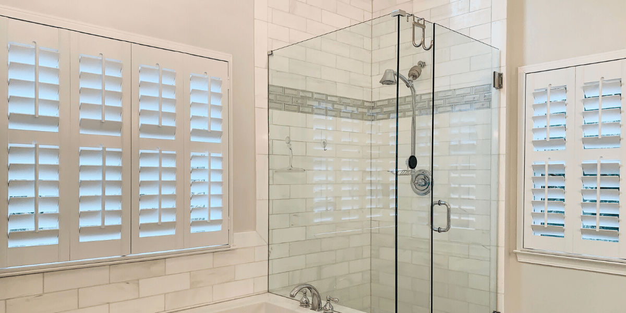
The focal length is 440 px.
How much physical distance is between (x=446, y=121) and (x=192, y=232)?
1.45 metres

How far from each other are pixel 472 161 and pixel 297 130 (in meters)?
1.00

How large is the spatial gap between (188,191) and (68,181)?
563mm

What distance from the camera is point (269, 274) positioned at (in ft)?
8.90

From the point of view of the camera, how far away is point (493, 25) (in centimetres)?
269

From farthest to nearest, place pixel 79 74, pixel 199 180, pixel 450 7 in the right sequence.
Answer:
pixel 450 7, pixel 199 180, pixel 79 74

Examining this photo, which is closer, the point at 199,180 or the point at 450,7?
the point at 199,180

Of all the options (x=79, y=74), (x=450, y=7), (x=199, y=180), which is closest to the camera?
(x=79, y=74)

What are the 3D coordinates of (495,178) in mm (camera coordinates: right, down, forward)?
(1095, 130, 2635)

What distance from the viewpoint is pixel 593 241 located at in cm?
232

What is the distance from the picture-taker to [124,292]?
213 centimetres

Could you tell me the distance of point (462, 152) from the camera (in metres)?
2.40

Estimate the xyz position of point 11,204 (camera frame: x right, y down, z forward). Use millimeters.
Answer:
(-1233, 195, 1799)

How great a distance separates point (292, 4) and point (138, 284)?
6.26 feet

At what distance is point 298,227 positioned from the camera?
8.36 feet

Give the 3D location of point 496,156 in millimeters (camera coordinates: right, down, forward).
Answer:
(1107, -2, 2648)

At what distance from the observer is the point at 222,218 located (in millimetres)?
2436

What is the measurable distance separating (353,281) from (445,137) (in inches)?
34.6

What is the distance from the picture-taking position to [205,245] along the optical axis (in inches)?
93.6

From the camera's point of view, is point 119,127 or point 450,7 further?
point 450,7

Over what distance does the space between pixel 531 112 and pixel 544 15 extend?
1.88ft

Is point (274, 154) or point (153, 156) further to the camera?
point (274, 154)

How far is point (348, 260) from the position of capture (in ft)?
7.50
